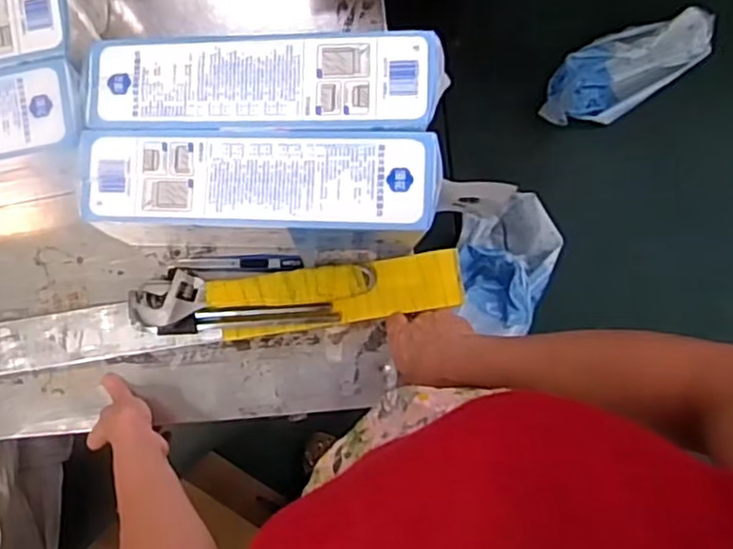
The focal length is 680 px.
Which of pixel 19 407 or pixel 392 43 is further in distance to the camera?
pixel 19 407

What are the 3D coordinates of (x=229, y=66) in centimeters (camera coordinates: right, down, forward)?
(-12.7, -18.9, 61.1)

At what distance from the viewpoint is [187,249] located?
746mm

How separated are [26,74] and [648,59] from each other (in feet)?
4.111

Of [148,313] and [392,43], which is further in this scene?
[148,313]

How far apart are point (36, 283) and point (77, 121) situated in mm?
227

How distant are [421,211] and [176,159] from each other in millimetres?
224

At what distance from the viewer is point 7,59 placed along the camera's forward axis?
1.977ft

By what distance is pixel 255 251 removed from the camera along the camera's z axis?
2.447ft

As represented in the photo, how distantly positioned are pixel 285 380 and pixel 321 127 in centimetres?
28.2

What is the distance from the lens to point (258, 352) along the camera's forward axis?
0.737 metres

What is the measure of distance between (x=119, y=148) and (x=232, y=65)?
5.05 inches

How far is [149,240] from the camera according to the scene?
0.738 m

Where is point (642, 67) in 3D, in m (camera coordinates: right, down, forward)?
(0.531, -0.410, 1.486)

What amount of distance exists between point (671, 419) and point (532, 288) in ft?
3.158

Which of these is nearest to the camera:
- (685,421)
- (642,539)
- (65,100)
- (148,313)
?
(642,539)

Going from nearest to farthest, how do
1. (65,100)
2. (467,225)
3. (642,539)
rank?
1. (642,539)
2. (65,100)
3. (467,225)

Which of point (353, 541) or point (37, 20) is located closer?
point (353, 541)

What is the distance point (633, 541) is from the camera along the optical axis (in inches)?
10.14

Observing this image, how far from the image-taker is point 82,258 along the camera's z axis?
2.419ft

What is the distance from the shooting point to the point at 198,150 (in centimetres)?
60.5

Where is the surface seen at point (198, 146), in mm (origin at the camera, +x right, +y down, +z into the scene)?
(-154, -117, 605)

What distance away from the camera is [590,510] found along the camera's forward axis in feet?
0.896
